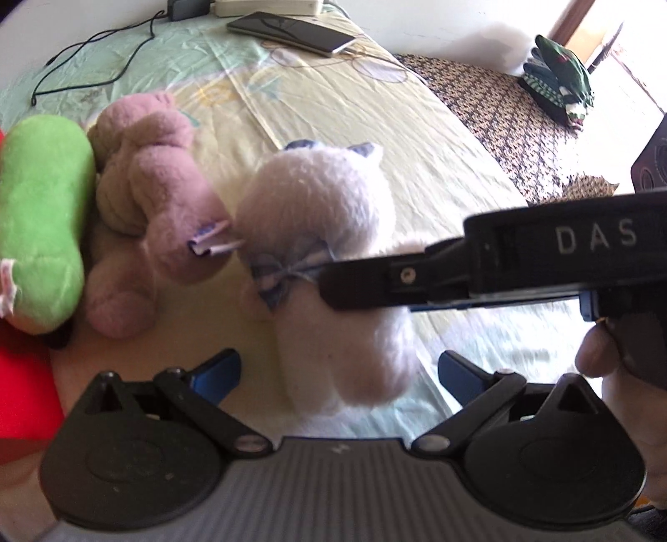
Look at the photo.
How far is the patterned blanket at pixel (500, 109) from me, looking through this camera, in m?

Looking through the camera, the patterned blanket at pixel (500, 109) is about 0.585 m away.

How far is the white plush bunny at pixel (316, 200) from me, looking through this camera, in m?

Looking through the camera, the white plush bunny at pixel (316, 200) is about 0.114 m away.

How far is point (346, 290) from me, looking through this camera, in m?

Looking through the camera, point (346, 290) is about 0.111 m away.

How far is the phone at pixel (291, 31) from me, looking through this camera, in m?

Looking through the camera, the phone at pixel (291, 31) is about 0.293 m away.

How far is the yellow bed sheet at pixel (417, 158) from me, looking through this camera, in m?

Looking through the camera, the yellow bed sheet at pixel (417, 158) is about 0.241 m away.

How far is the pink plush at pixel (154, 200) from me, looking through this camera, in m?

Looking through the camera, the pink plush at pixel (154, 200) is about 0.112 m away.

